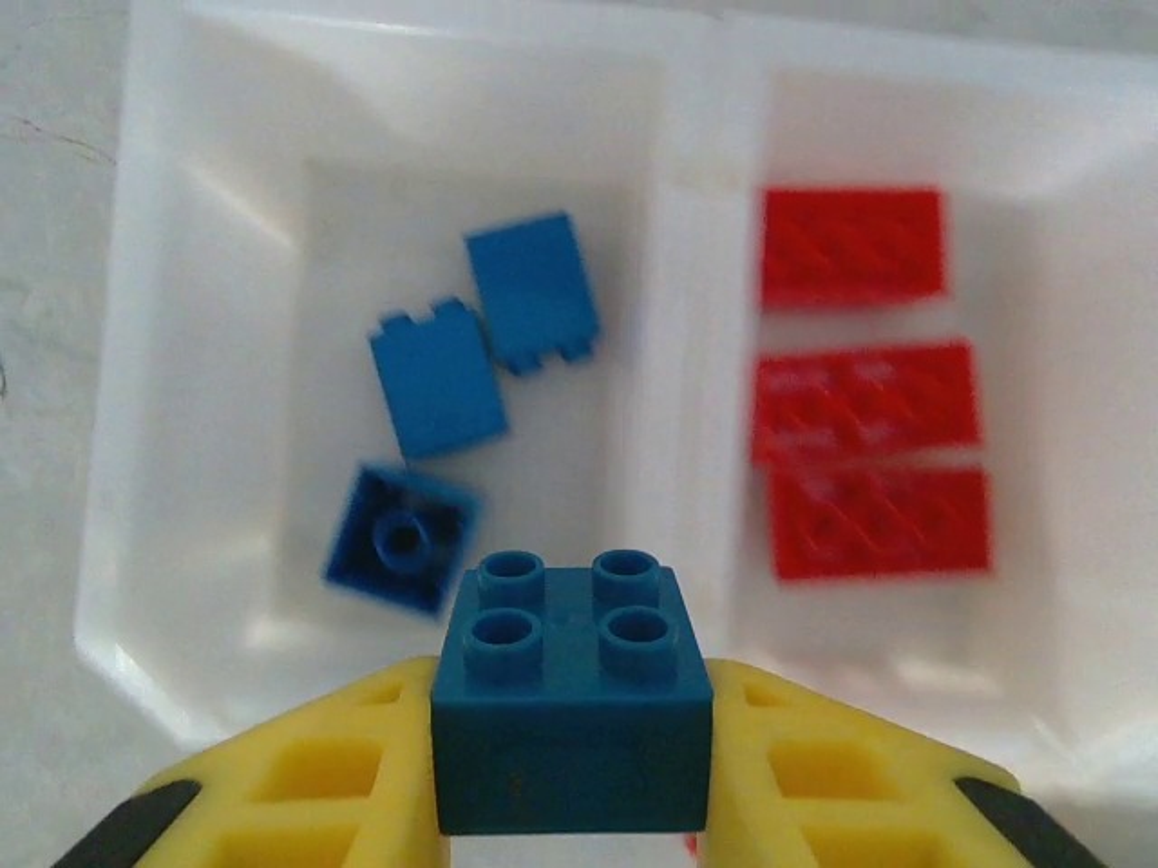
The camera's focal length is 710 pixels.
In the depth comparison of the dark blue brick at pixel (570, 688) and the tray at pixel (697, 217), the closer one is the dark blue brick.
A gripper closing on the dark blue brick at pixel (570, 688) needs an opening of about 0.031 m.
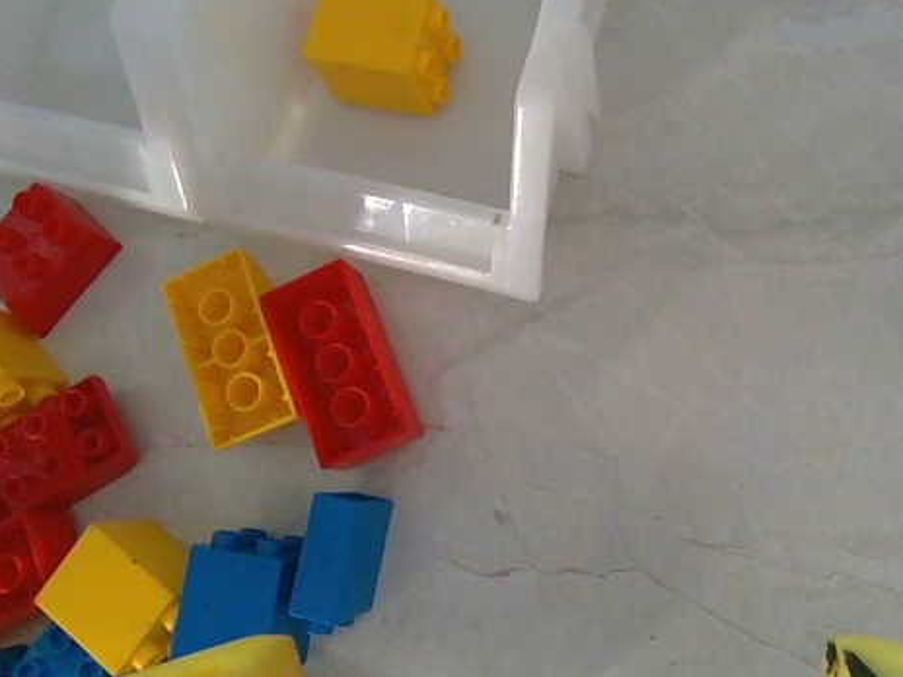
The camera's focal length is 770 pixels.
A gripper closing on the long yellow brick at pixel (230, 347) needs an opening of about 0.030 m.
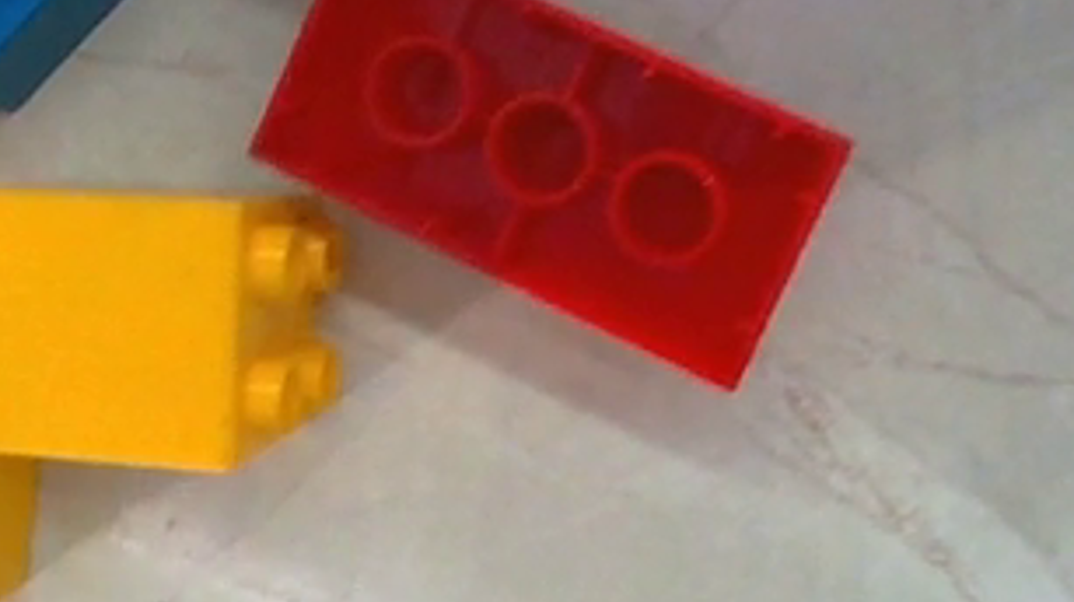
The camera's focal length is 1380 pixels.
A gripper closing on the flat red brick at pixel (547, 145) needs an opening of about 0.032 m.
